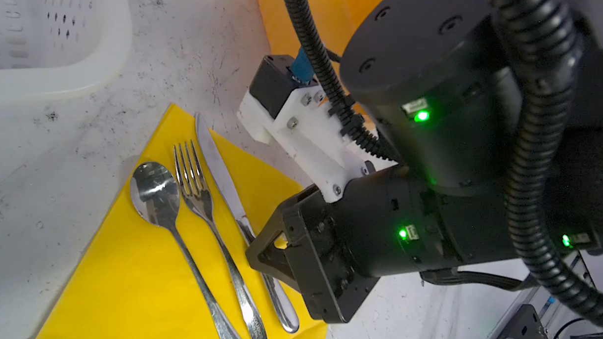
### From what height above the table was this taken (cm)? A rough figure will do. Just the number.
26

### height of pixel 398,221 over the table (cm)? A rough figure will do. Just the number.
14

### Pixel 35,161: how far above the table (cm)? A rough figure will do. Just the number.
0

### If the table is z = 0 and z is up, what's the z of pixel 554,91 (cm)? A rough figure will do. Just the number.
23

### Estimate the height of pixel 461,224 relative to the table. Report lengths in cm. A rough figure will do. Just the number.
17

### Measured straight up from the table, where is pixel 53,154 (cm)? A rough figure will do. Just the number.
0

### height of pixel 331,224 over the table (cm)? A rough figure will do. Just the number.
11

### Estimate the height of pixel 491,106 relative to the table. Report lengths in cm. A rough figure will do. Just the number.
21

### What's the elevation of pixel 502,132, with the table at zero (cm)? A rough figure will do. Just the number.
21

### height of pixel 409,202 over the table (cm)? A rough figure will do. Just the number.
15

